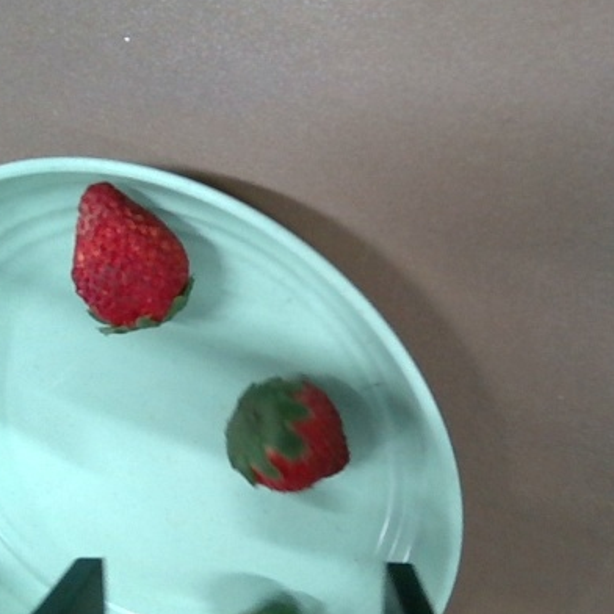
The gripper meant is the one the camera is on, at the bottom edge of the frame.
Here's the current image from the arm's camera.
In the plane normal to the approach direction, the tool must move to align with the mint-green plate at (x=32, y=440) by 0.08m to the left and 0.03m up.
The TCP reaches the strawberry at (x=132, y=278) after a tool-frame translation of 0.03m to the left, 0.09m up and 0.01m back.
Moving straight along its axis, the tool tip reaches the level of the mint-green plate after 0.06m.
